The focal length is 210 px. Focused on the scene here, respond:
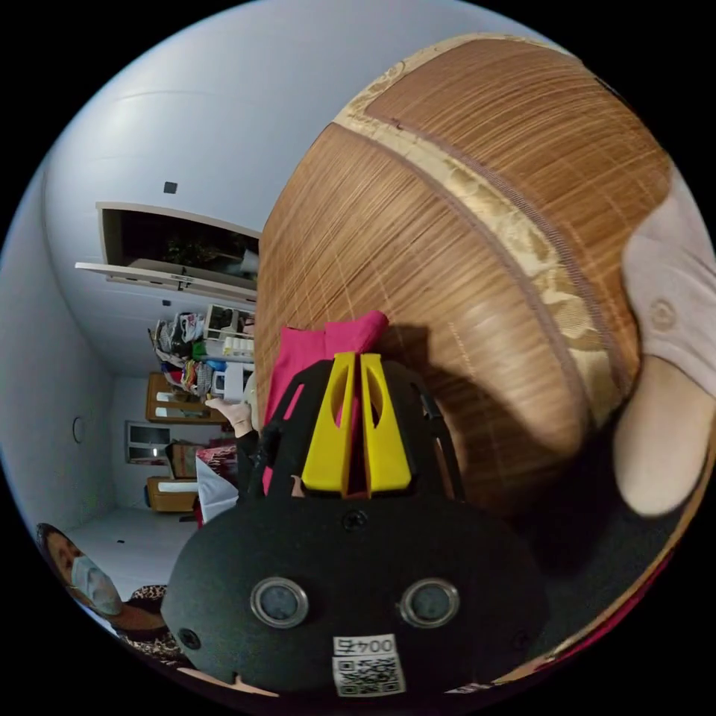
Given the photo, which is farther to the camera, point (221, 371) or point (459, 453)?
point (221, 371)

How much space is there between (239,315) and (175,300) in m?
1.09

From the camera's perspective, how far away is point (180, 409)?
419.8 centimetres

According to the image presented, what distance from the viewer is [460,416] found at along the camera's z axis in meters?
0.23

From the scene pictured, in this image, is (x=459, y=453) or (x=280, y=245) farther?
(x=280, y=245)

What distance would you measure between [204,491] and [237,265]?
12.720 ft

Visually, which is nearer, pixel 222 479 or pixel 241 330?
pixel 222 479

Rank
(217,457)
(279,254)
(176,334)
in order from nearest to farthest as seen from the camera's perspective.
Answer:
(279,254) < (217,457) < (176,334)

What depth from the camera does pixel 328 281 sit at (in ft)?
1.58

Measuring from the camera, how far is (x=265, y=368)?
0.78m

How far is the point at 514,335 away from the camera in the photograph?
0.18 meters

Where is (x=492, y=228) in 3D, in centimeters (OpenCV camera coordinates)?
(17.2, -16.8, 19.2)

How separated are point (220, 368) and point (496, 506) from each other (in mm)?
3521

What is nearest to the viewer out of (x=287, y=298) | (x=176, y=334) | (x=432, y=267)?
(x=432, y=267)

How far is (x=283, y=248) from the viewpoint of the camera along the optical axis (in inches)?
32.42

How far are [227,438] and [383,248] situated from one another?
5890 mm

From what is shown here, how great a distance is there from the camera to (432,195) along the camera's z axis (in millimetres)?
257

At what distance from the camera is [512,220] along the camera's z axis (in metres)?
0.17

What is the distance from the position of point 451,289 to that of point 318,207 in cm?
61.0

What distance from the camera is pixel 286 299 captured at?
0.68 m

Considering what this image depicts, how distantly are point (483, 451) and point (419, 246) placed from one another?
0.30m

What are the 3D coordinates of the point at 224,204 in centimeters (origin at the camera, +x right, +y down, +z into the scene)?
(-130.6, -159.7, 147.3)

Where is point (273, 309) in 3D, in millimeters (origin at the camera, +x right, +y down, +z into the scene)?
(-327, -220, 791)
